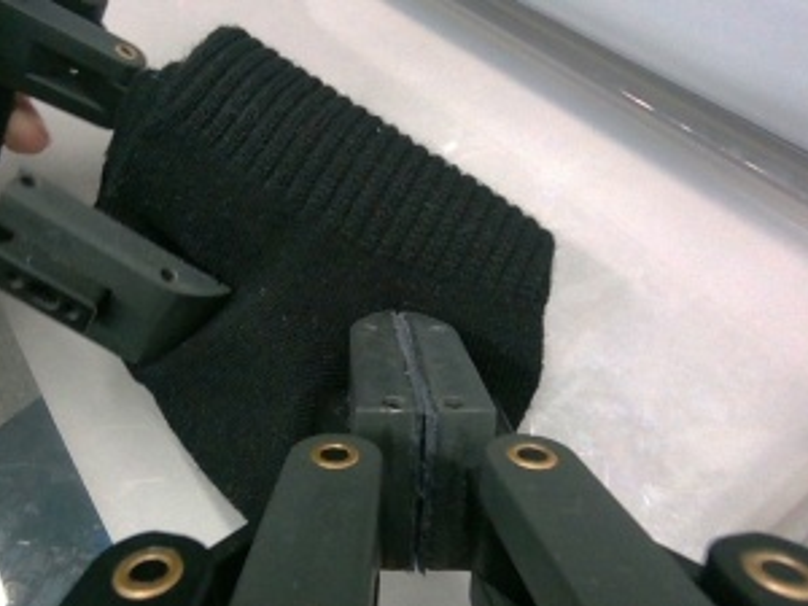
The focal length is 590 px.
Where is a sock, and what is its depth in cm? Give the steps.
Location: (343, 203)
Edge pixels: (200, 459), (407, 138)
Size in pixels = √((407 - 200)² + (459 - 138)²) = 382 px
Actual size ≈ 6.9 cm
Depth = focal length · actual size / size in pixels = 590 · 6.9 / 382 = 10.7 cm
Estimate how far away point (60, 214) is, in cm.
9.8
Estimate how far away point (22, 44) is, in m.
0.13
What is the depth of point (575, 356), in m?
0.13
